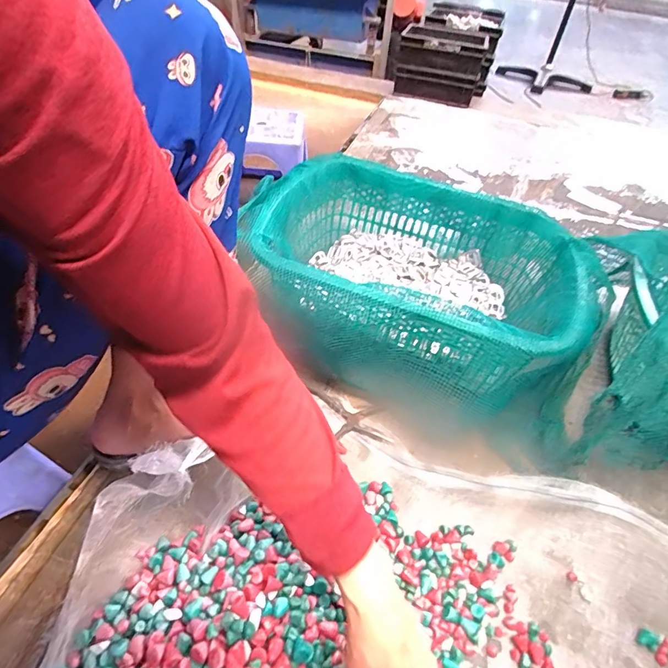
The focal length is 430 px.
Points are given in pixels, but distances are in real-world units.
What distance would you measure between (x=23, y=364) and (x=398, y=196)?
2.019ft

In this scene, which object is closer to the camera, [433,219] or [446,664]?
[446,664]

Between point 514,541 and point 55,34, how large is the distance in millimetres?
565

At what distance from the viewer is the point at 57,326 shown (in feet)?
1.111

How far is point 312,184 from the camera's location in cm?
71.6

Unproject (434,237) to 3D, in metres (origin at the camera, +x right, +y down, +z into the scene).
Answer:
(0.188, -0.180, 0.799)

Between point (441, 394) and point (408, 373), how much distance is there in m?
0.057

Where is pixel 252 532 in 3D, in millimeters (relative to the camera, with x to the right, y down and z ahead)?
(-83, 204, 438)

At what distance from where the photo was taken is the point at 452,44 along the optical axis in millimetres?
1723

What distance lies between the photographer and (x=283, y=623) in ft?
1.212

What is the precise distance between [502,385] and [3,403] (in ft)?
1.849

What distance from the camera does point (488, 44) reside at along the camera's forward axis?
5.464 feet

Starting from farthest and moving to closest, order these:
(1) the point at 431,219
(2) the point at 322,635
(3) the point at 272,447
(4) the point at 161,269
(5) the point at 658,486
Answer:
1. (1) the point at 431,219
2. (5) the point at 658,486
3. (2) the point at 322,635
4. (3) the point at 272,447
5. (4) the point at 161,269

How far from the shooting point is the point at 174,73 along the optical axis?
278mm

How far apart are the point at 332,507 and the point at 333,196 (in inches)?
23.80

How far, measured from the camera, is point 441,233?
78.3 cm

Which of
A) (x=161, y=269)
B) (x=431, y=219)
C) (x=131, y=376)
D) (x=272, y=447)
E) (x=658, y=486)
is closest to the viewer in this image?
(x=161, y=269)

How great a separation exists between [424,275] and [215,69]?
0.512 metres

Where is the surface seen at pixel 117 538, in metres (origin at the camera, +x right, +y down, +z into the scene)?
(-0.208, 0.197, 0.410)

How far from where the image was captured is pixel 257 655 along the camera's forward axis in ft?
1.144

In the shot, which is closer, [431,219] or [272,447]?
[272,447]

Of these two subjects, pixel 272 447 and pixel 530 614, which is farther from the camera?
pixel 530 614

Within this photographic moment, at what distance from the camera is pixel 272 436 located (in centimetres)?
29.3
